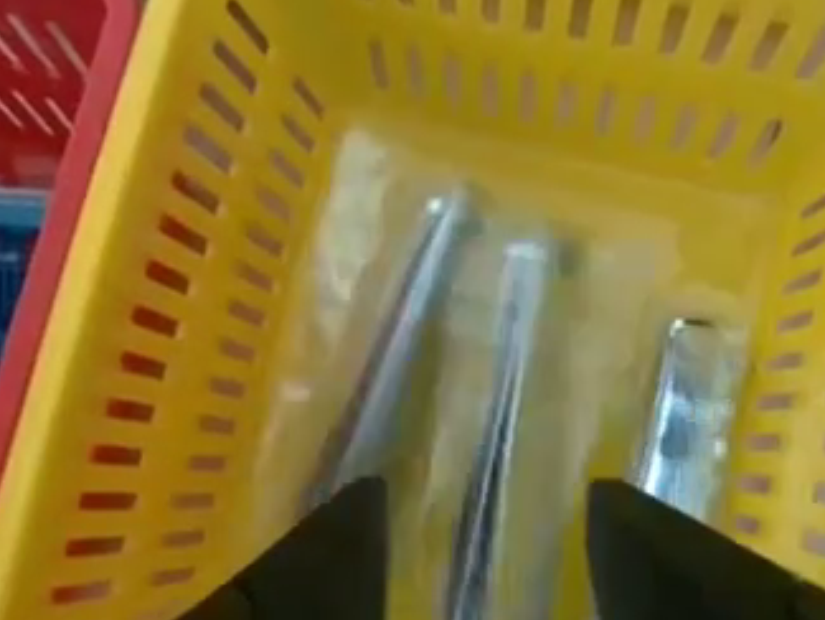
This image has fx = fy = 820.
Question: Name the horizontal direction in the image that the yellow basket at pixel column 770, row 57 should be moved to align with the gripper.
Answer: left

Question: Which vertical image direction gets the gripper lined up with the yellow basket at pixel column 770, row 57?
Answer: up

Question: Can you tell me whether moving the gripper 10 mm forward would leave its fingertips short of the yellow basket at pixel column 770, row 57?
Answer: yes

